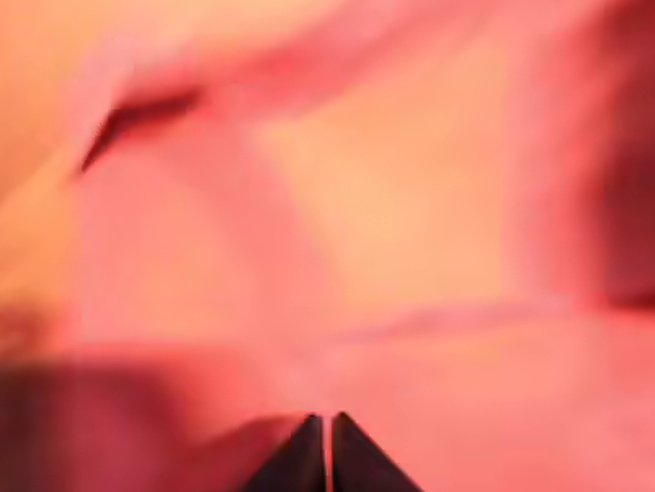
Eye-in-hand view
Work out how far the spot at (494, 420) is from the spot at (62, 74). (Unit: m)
0.129 m

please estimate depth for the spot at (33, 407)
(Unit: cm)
17.2 cm

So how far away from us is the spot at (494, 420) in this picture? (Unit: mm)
167 mm

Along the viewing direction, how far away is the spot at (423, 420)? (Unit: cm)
16.7 cm

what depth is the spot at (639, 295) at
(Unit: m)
0.168 m

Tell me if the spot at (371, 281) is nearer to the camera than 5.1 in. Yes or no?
No

